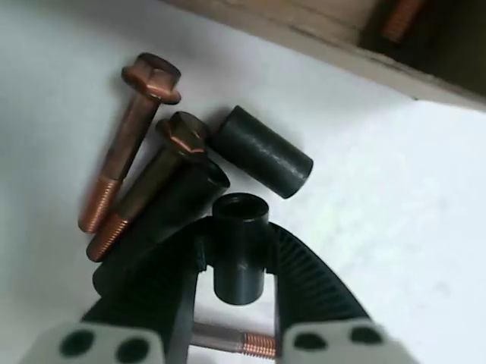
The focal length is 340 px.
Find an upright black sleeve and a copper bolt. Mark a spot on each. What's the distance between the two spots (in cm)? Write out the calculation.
Upright black sleeve: at (239, 247), depth ≈ 11.4 cm
Copper bolt: at (398, 19), depth ≈ 10.7 cm
Difference in the image plane ≈ 8.8 cm
Depth difference = 11.4 - 10.7 = 0.7 cm
Distance = √(difference in the image plane² + depth difference²) = √(8.8² + 0.7²) = 8.8 cm
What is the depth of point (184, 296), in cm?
9.3
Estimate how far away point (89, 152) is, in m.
0.132
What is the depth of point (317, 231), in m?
0.142
